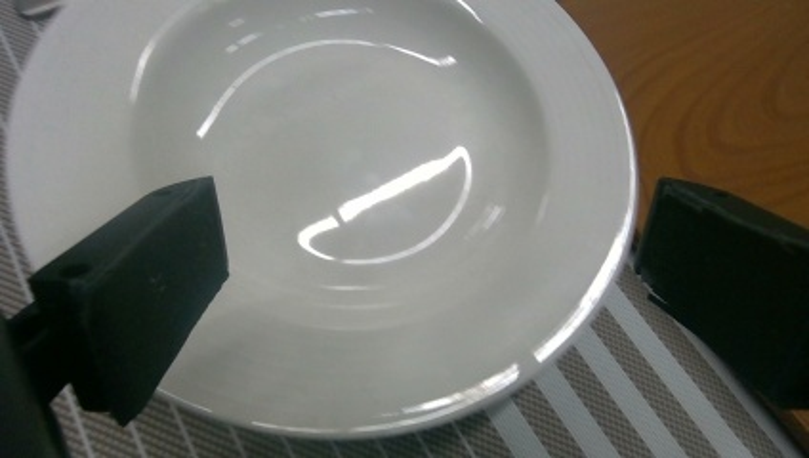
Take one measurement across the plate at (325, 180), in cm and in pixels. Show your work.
Physical size ≈ 19.0 cm
Edges: (16, 219), (632, 219)
Size in pixels = 632 - 16 = 616 px
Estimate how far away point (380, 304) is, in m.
0.139
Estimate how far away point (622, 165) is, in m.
0.153
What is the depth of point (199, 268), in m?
0.078
